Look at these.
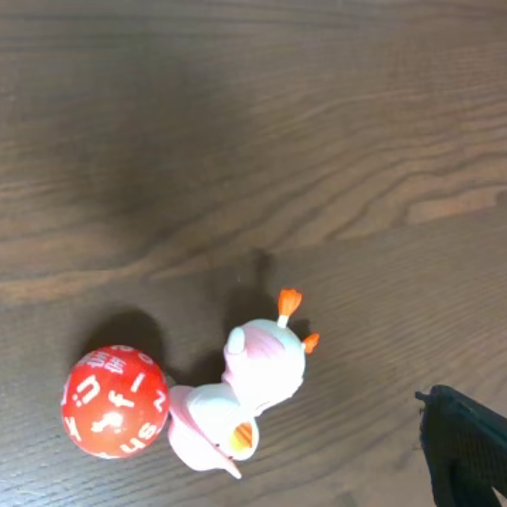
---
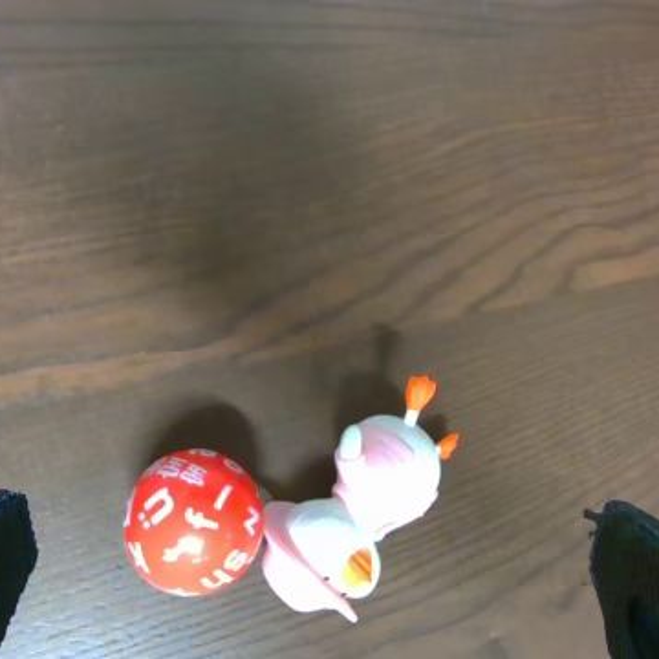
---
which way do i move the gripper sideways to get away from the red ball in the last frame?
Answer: Right.
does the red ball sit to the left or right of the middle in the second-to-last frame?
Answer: Left.
